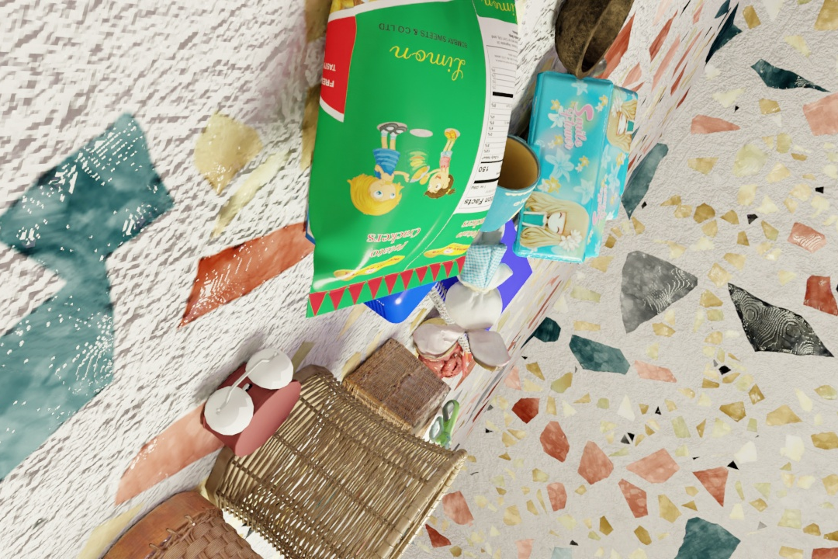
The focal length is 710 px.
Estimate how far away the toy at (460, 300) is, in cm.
95.0
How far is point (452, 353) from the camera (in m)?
1.103
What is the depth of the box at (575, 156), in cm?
90.4
